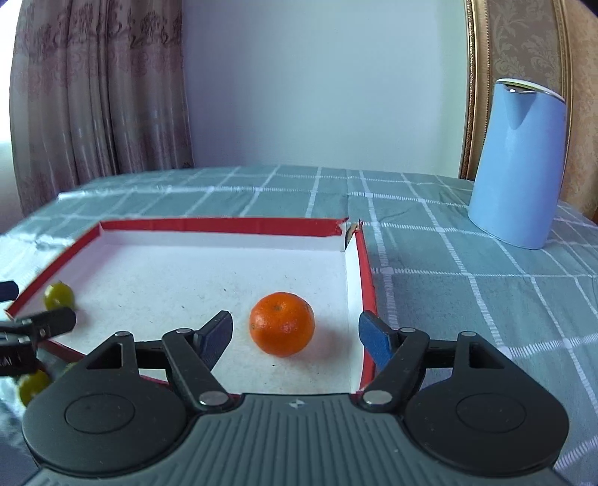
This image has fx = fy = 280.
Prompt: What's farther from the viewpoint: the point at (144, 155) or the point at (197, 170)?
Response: The point at (144, 155)

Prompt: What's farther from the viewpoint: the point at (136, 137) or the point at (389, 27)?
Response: The point at (136, 137)

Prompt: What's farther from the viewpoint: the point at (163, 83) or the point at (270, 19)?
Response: The point at (163, 83)

